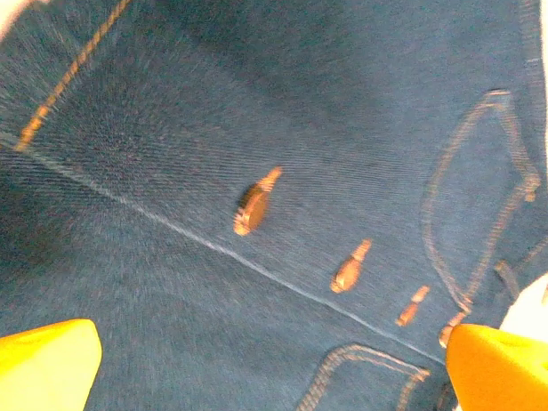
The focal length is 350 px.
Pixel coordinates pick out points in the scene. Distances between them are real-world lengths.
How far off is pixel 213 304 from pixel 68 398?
0.241ft

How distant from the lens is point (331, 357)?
8.28 inches

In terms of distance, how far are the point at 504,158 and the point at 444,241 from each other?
0.296 ft

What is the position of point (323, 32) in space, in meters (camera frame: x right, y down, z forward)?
(0.021, -0.074, 0.150)

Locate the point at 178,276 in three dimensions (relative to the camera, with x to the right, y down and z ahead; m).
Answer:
(-0.038, 0.028, 0.138)

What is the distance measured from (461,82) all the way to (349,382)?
0.673 ft

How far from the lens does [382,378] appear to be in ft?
0.83

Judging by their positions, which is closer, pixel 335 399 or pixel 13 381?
pixel 13 381

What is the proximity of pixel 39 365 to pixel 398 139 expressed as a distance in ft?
0.61

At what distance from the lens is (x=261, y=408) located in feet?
0.61

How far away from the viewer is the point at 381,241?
211 millimetres

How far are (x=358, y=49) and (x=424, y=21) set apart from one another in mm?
51

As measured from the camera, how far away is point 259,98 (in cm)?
14.0

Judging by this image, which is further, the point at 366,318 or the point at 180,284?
the point at 366,318

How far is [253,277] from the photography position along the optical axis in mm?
160

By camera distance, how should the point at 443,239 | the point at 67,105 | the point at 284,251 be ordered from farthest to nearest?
the point at 443,239
the point at 284,251
the point at 67,105

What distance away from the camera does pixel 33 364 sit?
68 millimetres

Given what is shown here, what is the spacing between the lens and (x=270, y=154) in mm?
149

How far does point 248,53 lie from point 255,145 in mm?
35

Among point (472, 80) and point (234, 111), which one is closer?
point (234, 111)

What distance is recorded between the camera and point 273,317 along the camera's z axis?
174 millimetres

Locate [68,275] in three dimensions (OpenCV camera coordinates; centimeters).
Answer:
(-6.8, 2.3, 11.4)

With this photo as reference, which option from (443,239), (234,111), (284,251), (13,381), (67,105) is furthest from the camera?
(443,239)
